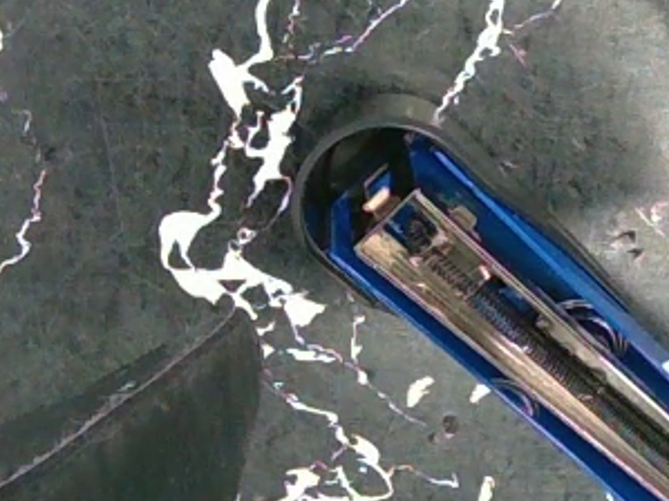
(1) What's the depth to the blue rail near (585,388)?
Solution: The blue rail near (585,388) appears at a camera distance of 15.7 cm.
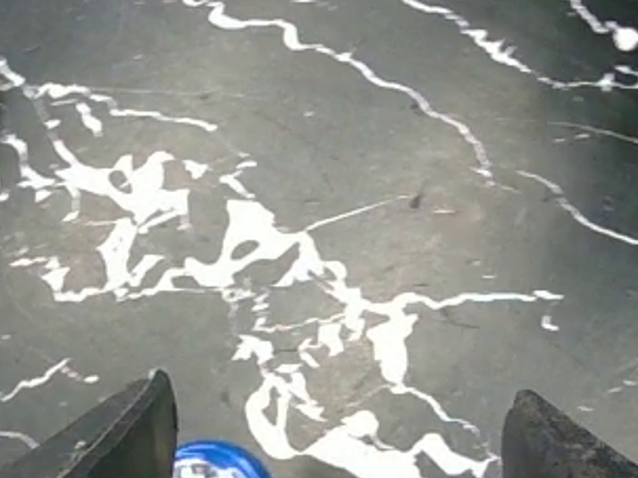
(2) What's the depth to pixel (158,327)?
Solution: Pixel (158,327) appears at a camera distance of 25.8 cm.
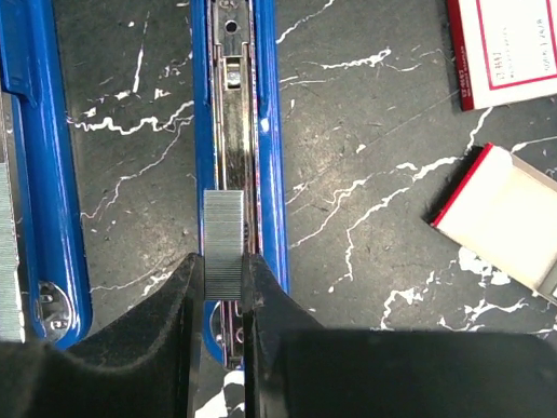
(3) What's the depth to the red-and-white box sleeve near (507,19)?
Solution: The red-and-white box sleeve near (507,19) appears at a camera distance of 17.7 cm.
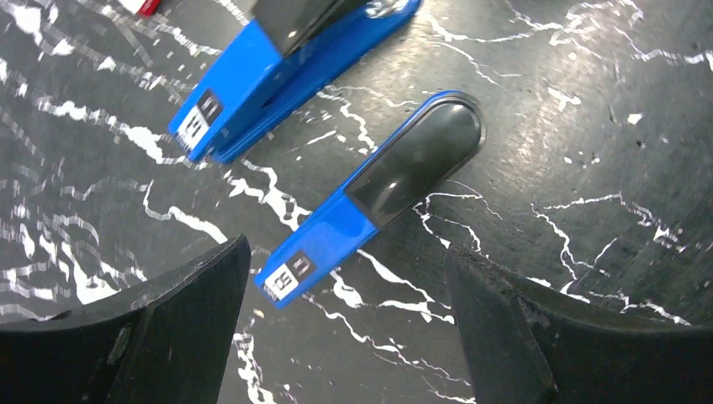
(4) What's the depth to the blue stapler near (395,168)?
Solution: The blue stapler near (395,168) appears at a camera distance of 15.0 cm.
